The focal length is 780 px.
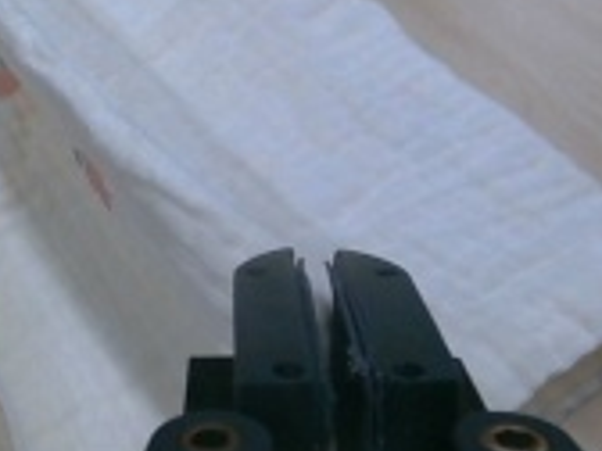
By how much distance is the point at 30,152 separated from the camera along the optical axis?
212 mm

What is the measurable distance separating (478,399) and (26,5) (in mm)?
220

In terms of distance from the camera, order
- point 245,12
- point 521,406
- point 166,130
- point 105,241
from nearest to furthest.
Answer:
point 521,406 → point 105,241 → point 166,130 → point 245,12

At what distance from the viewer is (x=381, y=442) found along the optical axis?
77 mm

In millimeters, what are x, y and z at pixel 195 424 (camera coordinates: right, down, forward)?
(-10, 19, 72)

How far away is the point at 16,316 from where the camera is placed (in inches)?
7.21

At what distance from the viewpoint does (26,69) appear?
19.8 cm

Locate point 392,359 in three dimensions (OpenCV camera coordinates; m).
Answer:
(0.009, 0.014, 0.082)

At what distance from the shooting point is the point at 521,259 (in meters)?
0.179

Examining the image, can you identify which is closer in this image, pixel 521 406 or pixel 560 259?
pixel 521 406

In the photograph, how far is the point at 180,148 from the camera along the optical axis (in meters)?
0.208

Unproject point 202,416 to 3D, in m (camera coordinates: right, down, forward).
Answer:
(-0.010, 0.018, 0.073)

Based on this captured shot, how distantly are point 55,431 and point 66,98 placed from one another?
0.260 feet

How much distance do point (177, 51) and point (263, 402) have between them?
0.174 metres

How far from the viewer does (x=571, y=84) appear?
0.218m

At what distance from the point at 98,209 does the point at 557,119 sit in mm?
121

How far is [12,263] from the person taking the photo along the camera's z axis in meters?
0.193

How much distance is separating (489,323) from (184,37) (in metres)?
0.128

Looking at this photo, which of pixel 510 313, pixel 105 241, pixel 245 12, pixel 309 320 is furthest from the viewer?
pixel 245 12

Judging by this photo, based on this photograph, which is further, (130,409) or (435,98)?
(435,98)

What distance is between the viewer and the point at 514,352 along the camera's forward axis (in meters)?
0.162

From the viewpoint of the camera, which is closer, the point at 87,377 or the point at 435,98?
the point at 87,377

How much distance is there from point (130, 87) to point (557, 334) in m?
0.134
